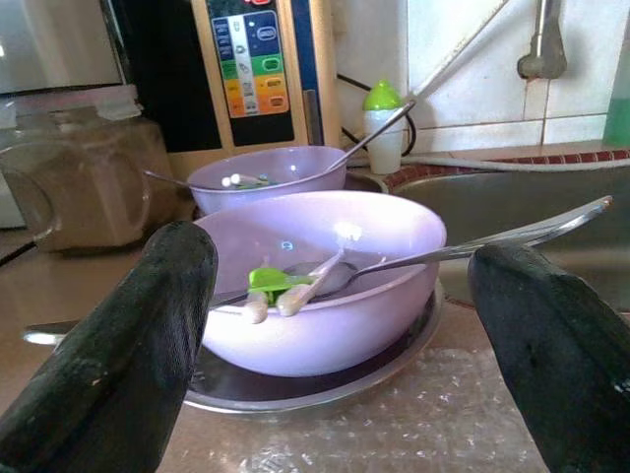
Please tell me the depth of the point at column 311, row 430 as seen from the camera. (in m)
0.175m

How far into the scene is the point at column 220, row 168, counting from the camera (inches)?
15.7in

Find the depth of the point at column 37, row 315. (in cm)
29.8cm

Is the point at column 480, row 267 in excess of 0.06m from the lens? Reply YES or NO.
YES

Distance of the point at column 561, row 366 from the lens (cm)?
6.7cm

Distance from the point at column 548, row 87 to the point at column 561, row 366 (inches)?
23.9in

